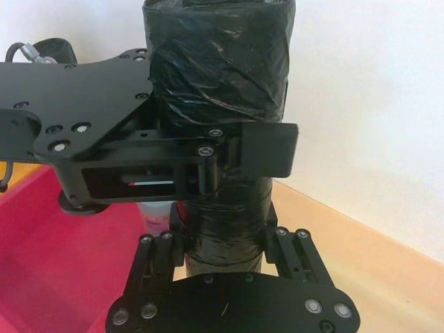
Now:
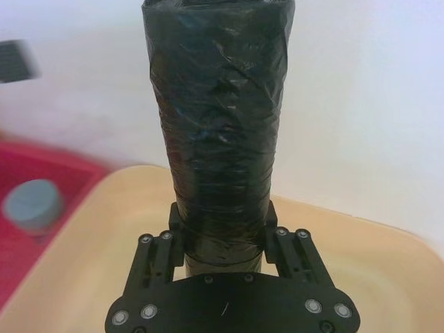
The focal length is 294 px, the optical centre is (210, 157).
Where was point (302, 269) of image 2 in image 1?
on the gripper
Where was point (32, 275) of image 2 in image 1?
hidden
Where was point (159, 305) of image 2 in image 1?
on the gripper
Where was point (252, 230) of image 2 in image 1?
on the gripper
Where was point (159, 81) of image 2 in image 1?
on the gripper
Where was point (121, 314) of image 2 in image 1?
on the gripper
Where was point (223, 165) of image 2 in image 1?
moved
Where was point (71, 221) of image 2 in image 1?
hidden
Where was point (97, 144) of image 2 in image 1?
hidden
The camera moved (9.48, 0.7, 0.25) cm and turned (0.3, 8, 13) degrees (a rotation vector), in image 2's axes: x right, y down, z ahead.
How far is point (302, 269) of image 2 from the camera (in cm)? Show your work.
Match in image 1: it moves with the camera, so can't triangulate
Estimated depth ≈ 13.2 cm
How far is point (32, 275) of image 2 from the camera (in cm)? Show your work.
Match in image 1: hidden, so can't triangulate
Estimated depth ≈ 25.1 cm
